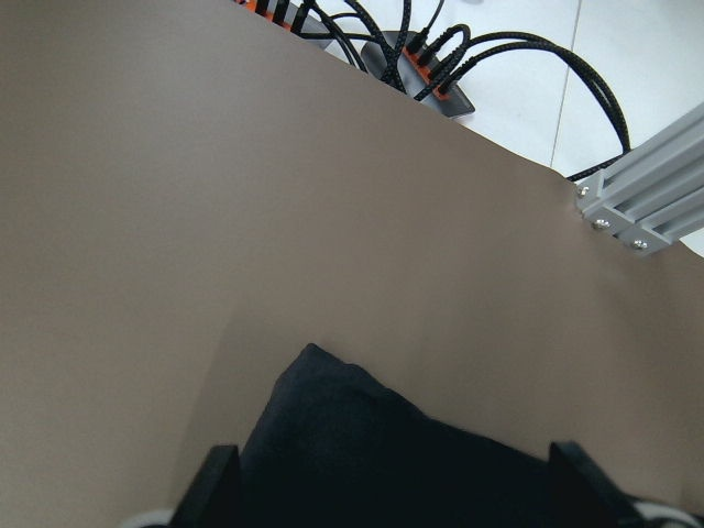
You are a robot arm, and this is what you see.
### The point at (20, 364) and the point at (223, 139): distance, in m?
About 0.156 m apart.

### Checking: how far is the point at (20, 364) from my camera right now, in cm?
Depth: 21.4 cm.

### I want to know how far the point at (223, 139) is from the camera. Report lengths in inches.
The depth is 11.7 in.

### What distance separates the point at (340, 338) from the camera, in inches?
I'd say 10.6 in.

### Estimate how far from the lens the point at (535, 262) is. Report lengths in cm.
The point at (535, 262) sits about 34.2 cm away.

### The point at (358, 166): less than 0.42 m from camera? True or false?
true

